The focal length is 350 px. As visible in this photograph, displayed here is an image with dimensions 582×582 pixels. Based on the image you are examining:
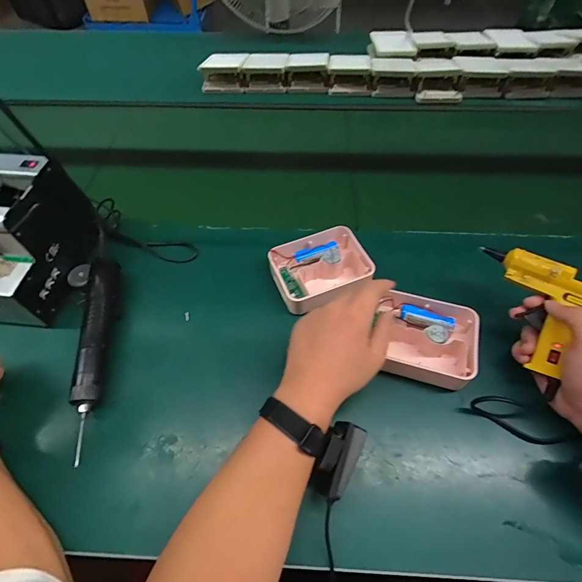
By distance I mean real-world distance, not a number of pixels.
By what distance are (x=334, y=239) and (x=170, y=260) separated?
25.3 centimetres

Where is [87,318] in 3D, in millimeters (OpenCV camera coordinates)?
(-261, 36, 453)

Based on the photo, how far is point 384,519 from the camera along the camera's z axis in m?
0.365

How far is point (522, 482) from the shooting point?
0.377 m

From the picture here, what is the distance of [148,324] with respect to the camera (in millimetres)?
480

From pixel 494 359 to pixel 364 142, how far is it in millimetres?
698

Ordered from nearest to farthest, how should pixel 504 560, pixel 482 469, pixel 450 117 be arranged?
pixel 504 560 < pixel 482 469 < pixel 450 117

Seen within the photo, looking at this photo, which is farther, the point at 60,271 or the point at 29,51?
the point at 29,51

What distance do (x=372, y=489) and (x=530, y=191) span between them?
671 millimetres

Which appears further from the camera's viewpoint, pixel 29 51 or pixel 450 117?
pixel 29 51

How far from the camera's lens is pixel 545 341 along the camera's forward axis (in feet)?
1.312

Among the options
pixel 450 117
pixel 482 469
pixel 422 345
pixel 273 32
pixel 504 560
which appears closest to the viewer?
pixel 504 560

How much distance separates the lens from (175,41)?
0.974 m

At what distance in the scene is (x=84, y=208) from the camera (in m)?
0.489

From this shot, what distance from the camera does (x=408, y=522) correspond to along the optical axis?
36.3 centimetres

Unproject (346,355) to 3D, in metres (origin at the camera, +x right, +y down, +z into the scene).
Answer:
(0.055, 0.064, 0.352)

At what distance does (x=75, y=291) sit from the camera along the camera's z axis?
1.654 ft

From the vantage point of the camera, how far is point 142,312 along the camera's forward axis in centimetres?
48.9

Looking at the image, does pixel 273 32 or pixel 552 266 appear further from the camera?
pixel 273 32

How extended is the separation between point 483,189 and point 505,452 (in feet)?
1.820

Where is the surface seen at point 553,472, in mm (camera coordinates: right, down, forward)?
(282, 194, 378)

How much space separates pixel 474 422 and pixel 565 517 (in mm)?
113

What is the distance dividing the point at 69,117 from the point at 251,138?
0.425 m
